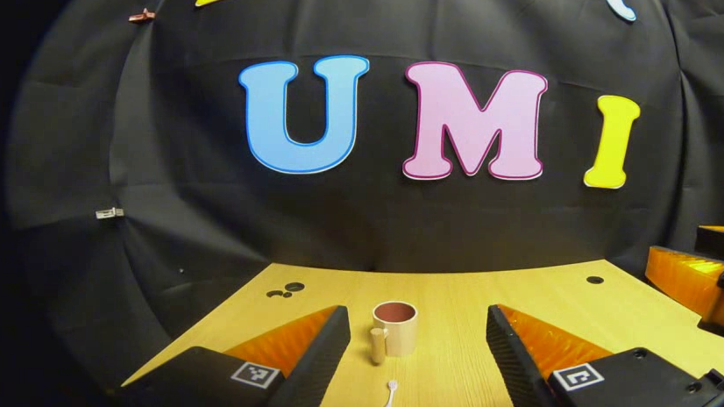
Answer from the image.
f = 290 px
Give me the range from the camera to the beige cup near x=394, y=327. 0.407 m from the camera.
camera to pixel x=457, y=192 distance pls About 0.641 m from the camera.
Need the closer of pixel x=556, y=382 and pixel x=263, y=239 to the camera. Pixel x=556, y=382 is closer to the camera.
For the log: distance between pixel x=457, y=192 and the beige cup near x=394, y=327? Approximately 0.391 m.
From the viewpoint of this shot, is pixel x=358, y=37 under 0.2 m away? No
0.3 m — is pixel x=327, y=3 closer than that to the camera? No
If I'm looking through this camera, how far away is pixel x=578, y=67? Its depth is about 0.476 m.
